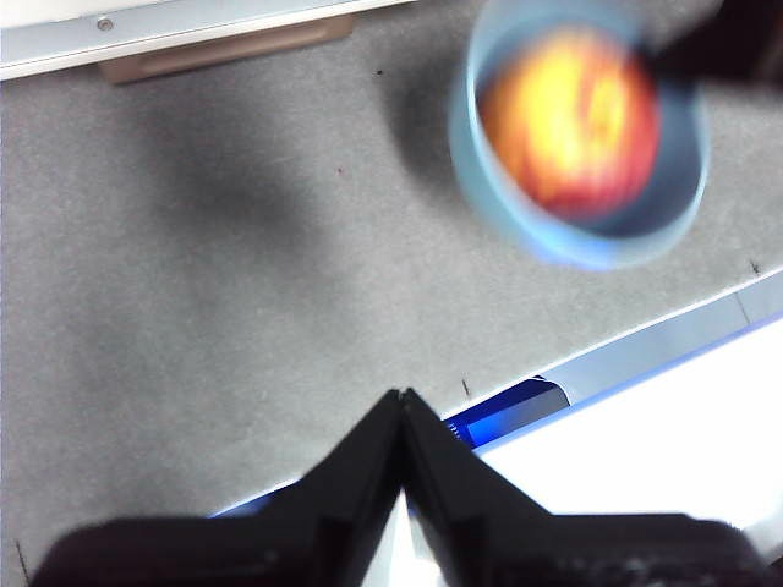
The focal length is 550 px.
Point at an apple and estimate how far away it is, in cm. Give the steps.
Location: (569, 115)
Edge pixels: (527, 48), (630, 201)
Size in pixels = sqrt((630 - 527)**2 + (201 - 48)**2) = 184 px
True size ~ 8.9 cm
Depth = focal length * true size / size in pixels = 550 * 8.9 / 184 = 26.6 cm
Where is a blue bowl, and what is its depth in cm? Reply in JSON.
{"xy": [645, 229], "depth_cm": 27.1}
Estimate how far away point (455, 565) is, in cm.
7.0
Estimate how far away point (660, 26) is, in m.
0.39
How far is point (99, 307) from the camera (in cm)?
27.1
